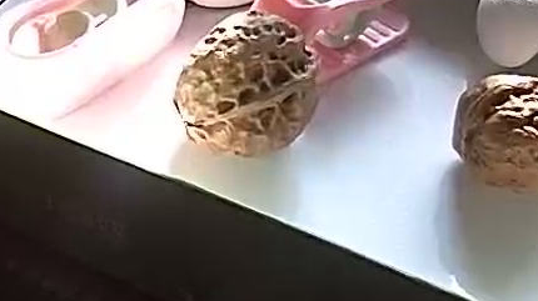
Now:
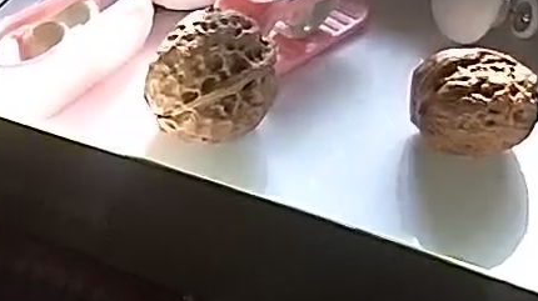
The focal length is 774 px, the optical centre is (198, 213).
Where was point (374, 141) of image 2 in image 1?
[412, 166]
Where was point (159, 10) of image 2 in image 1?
[191, 7]
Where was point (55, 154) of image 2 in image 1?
[72, 159]
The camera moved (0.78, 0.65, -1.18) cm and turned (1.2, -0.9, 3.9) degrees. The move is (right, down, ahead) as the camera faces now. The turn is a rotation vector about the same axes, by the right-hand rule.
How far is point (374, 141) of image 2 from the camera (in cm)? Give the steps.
Same point in image 1: (412, 166)
Lens distortion: too large to triangulate
Depth by eye ≈ 17.7 cm
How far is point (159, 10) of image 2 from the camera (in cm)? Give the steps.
Same point in image 1: (191, 7)
Lens distortion: too large to triangulate
Depth by eye ≈ 21.2 cm
